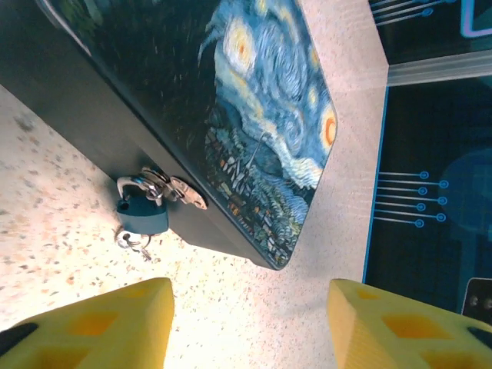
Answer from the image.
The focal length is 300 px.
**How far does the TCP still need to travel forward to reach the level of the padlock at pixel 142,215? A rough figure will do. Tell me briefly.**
Roughly 6 cm ahead of the tips.

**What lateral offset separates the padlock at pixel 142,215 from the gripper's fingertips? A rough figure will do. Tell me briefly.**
Maybe 6 cm left.

